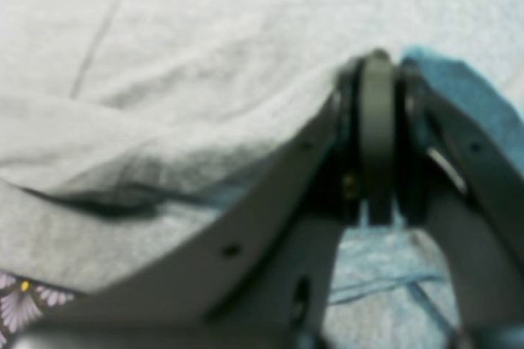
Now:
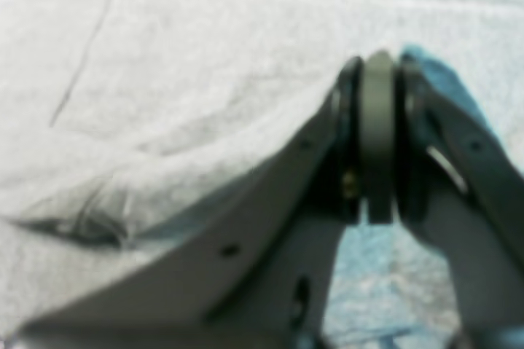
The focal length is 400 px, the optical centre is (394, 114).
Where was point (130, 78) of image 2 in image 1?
[167, 6]
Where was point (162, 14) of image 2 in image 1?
out of view
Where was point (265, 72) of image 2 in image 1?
out of view
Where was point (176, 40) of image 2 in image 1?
out of view
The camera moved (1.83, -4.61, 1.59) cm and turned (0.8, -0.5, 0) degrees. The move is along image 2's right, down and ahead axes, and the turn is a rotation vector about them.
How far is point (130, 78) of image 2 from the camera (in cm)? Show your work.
In image 1: (167, 6)
Lens distortion: small
Corrected for the turn = (167, 6) rotated by (-0.8, 0.5, 0) degrees = (172, 12)
Disparity in y = 12 - 78 = -66 px
Pixels from centre = 12 - 114 = -102 px
Depth = (focal length * move down - pixels from centre * move ahead) / disparity = (400 * (-4.61) - (-102) * 1.59) / (-66) = (-1844 - (-162.18)) / (-66) = -1681.82 / (-66) = 25.5 cm
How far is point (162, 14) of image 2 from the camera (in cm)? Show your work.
In image 1: out of view, so can't triangulate
Estimated depth ~ 26.9 cm
